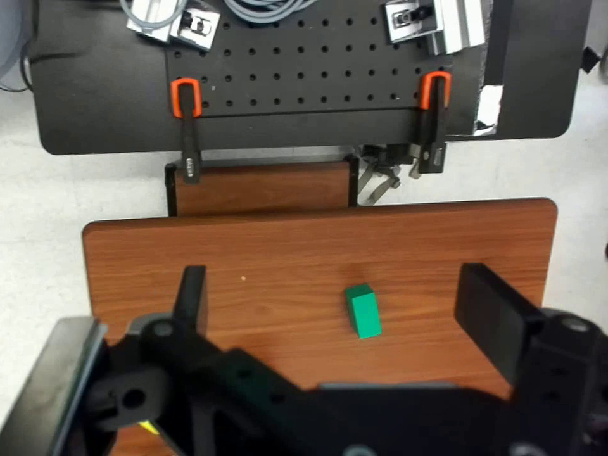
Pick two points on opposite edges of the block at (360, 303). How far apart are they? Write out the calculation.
Real size ≈ 6.8 cm
Endpoints: (357, 285), (368, 336)
Size in pixels = √((368 - 357)² + (336 - 285)²) = 52 px
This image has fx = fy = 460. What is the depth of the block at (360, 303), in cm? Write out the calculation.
Depth = focal length × real size / size in pixels = 460 × 6.8 / 52 = 60.2 cm
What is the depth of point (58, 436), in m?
0.080
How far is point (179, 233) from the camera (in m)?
0.567
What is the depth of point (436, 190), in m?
1.440
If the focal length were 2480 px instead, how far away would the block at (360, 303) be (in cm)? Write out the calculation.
Depth = focal length × real size / size in pixels = 2480 × 6.8 / 52 = 324.3 cm
